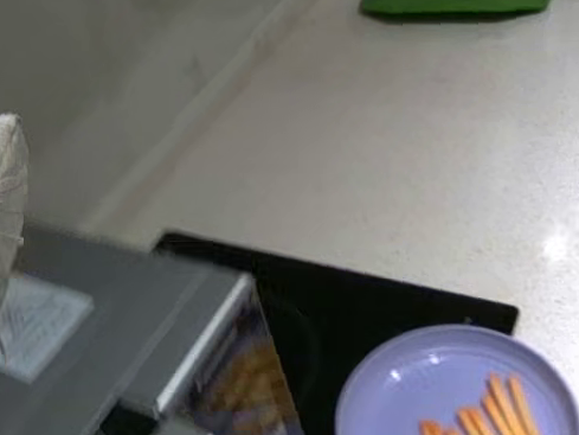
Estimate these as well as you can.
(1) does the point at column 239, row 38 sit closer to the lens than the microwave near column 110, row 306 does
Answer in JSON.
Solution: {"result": false}
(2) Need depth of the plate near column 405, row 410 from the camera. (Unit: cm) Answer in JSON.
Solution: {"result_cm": 69.1}
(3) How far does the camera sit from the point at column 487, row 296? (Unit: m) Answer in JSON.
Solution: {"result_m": 0.792}
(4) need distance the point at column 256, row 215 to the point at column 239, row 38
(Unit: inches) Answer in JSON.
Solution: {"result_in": 13.4}
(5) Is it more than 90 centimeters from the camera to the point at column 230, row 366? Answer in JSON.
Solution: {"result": false}
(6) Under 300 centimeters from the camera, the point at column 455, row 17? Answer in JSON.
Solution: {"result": true}
